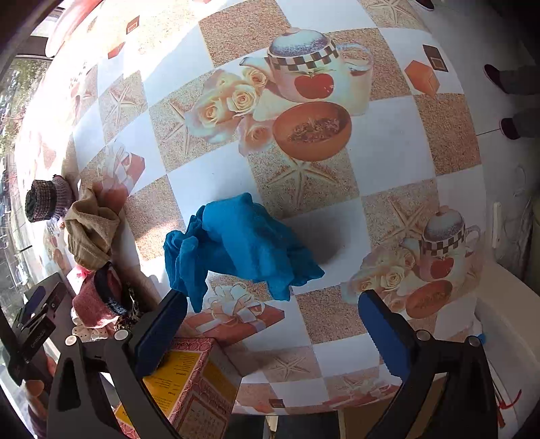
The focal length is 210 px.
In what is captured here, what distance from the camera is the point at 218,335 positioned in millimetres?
191

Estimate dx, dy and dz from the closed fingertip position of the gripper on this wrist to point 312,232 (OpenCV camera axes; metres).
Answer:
(0.027, -0.036, 0.016)

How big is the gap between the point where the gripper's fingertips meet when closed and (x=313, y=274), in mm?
27

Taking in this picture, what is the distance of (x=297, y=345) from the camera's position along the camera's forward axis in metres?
0.18

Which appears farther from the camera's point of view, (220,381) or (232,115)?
(220,381)

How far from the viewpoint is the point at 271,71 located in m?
0.11

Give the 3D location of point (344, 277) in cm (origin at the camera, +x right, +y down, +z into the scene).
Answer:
(5.6, 3.6, 15.2)

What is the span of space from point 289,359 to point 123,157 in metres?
0.26

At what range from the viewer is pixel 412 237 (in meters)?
0.13

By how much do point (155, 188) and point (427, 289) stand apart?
0.25 m

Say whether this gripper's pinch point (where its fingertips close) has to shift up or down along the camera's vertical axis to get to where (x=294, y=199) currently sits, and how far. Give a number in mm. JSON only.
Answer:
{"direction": "up", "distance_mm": 58}

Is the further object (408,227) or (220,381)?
(220,381)

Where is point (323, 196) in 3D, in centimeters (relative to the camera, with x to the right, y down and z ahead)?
(3.5, -2.4, 13.7)

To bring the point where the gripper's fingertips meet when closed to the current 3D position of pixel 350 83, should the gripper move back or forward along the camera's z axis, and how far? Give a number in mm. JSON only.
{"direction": "back", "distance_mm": 20}

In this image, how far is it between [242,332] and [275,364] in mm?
58

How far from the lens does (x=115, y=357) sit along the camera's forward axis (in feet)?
0.15

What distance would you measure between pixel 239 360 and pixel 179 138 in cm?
22.8

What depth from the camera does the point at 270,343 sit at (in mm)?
184

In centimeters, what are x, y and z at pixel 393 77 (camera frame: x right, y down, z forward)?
(8.7, -11.1, 10.0)

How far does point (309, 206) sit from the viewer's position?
0.14 meters

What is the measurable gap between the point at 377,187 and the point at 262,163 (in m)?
0.08

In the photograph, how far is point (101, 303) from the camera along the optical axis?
14.9cm

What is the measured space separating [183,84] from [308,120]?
0.339ft

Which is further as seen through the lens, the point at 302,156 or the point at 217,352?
the point at 217,352

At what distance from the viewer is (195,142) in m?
0.14
